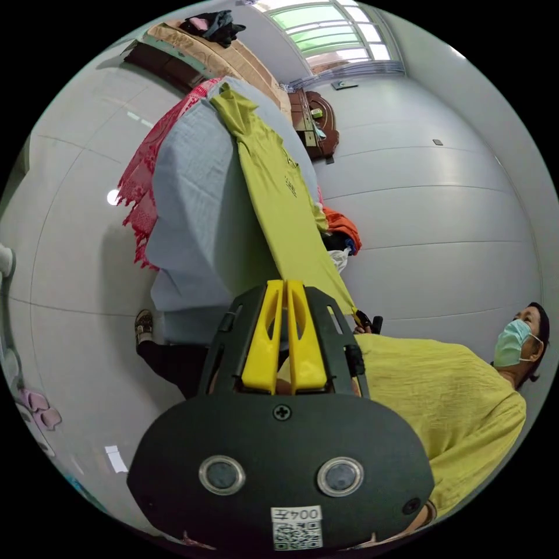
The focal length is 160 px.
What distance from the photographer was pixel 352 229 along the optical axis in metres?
1.02

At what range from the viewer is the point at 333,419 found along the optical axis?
4.3cm

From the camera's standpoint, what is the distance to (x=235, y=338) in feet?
0.25

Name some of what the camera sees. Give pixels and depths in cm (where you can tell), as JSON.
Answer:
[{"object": "green t-shirt", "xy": [279, 192]}, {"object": "light blue sheet", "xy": [198, 209], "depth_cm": 25.0}]

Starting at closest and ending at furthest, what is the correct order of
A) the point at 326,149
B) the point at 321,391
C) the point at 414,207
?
1. the point at 321,391
2. the point at 414,207
3. the point at 326,149

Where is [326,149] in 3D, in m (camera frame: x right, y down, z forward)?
(0.485, -1.454, 1.359)

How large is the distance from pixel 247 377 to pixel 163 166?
34.8cm

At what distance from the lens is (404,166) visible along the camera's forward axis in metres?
1.02

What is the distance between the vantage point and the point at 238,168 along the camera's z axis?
0.34 meters

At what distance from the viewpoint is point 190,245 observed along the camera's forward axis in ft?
0.85

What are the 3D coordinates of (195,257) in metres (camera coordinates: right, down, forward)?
(-0.158, -0.052, 0.275)

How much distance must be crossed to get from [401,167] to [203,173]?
1727 millimetres

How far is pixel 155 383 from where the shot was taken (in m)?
0.67

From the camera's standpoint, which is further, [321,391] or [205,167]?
[205,167]

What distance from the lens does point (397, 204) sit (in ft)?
3.53

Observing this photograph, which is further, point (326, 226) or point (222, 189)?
point (326, 226)

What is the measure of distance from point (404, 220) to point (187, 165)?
146.5 cm

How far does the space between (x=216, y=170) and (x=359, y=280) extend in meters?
1.22
